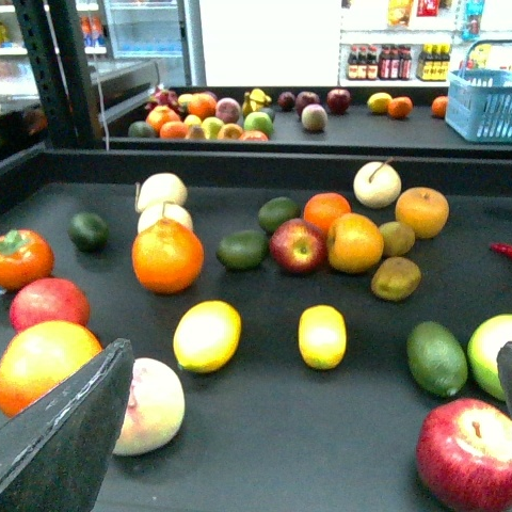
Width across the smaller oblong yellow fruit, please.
5.7 cm.
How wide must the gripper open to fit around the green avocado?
5.9 cm.
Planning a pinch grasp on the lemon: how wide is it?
7.2 cm.
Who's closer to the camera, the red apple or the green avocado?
The red apple.
